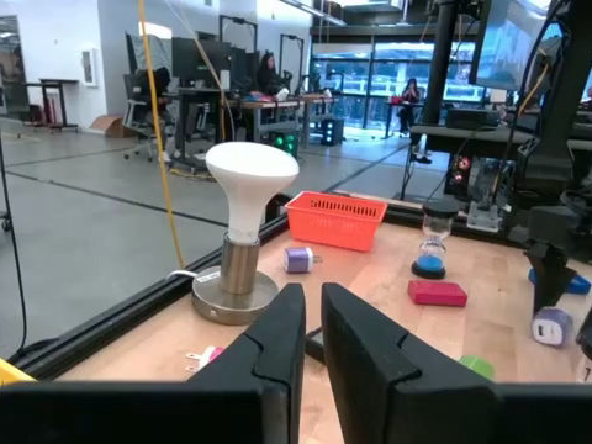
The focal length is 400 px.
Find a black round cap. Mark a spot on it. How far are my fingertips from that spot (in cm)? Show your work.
Where the fingertips would meet: pixel (310, 296), depth ≈ 11.0 cm
Black round cap: pixel (444, 209), depth ≈ 52.3 cm
Forward = object depth - fingertip depth = 52.3 - 11.0 = 41.3 cm
Right of the fingertips ≈ 21.5 cm
Down from the fingertips ≈ -4.3 cm
Total distance = √(forward² + right² + down²) = √(41.3² + 21.5² + (-4.3)²) = 46.8 cm
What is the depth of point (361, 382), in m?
0.073
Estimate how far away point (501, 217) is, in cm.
74.0
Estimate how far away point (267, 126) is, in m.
4.342
